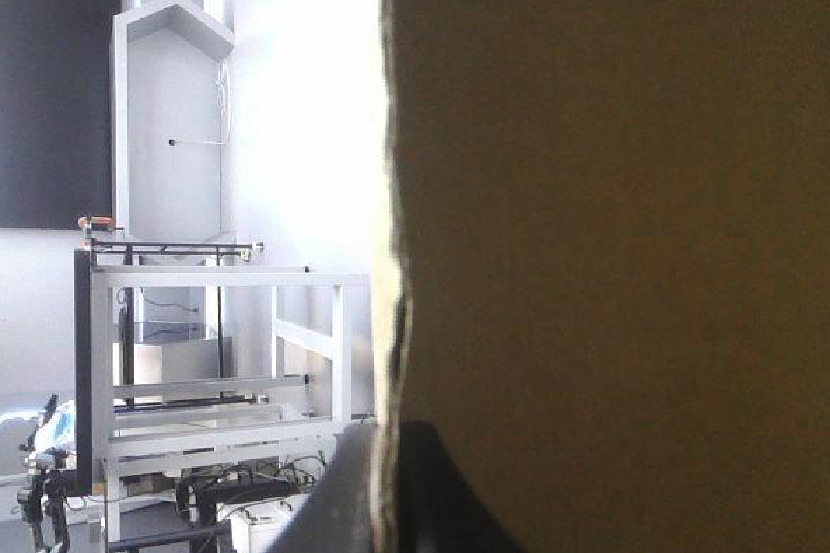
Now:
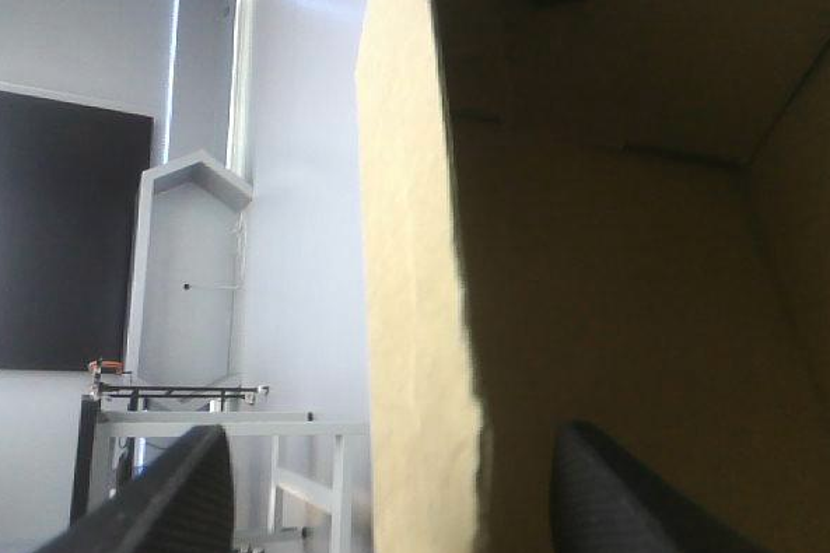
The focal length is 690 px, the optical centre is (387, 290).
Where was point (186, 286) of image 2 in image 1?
[171, 141]
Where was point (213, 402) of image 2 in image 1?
[208, 259]
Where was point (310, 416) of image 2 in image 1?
[306, 269]
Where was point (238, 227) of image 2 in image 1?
[221, 78]
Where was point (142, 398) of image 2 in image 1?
[136, 254]
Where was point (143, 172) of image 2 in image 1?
[115, 17]
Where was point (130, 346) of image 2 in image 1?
[119, 203]
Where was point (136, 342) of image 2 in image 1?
[125, 199]
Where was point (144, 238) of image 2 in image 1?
[123, 89]
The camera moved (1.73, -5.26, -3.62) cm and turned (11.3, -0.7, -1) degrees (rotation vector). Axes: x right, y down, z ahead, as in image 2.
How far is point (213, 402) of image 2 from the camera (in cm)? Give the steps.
Same point in image 1: (208, 259)
Lens distortion: small
Without the rotation = (208, 259) rotated by (-11.3, 0.7, 1) degrees = (215, 393)
Disparity in y = 393 - 402 = -9 px, too small to triangulate
Depth by eye ≈ 361.4 cm
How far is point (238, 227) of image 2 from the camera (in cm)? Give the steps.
Same point in image 1: (221, 78)
Lens distortion: small
Without the rotation = (221, 78) rotated by (-11.3, 0.7, 1) degrees = (239, 218)
Disparity in y = 218 - 227 = -9 px, too small to triangulate
Depth by eye ≈ 407.2 cm
